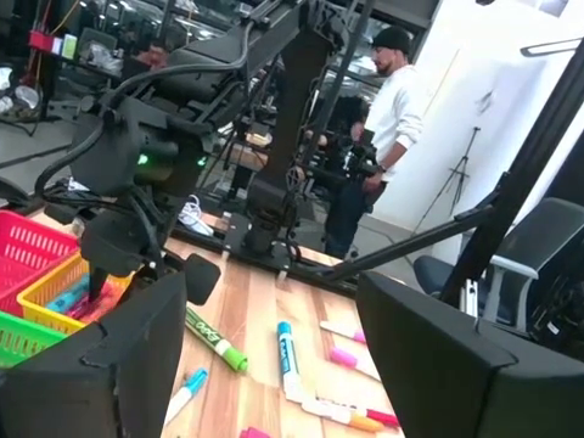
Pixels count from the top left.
If the camera image were accidentally flipped horizontally once, which side of the gripper would the green-capped marker located at [197, 326] be on, right or left?
A) left B) right

B

Say someone nudges the yellow bin located at [62, 278] straight toward the middle of the picture. Would it slide left or right?
A) right B) left

A

For someone looking through this camera's viewfinder, is the yellow bin located at [62, 278] on their left or right?
A) right B) left

B

